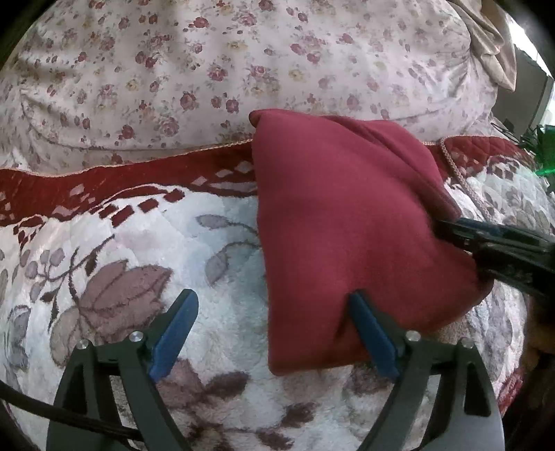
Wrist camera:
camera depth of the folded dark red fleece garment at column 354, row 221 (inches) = 5
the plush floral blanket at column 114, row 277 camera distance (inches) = 5
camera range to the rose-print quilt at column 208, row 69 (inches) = 9
